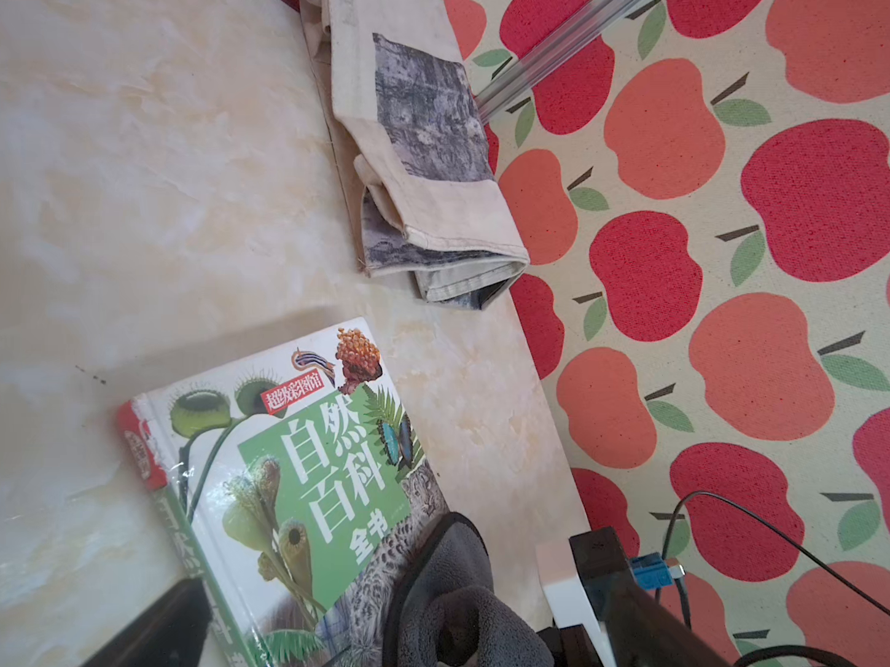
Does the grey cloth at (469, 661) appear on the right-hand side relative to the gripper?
Yep.
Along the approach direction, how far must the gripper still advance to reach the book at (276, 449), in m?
0.126 metres.
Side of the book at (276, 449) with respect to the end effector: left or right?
Left.
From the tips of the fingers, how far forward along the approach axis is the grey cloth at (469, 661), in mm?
79 millimetres.
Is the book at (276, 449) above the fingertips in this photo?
Yep.
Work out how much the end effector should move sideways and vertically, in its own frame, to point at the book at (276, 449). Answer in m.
0.074 metres to the left and 0.059 metres down.
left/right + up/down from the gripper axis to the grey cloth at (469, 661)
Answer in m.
0.037 metres to the right and 0.169 metres down.
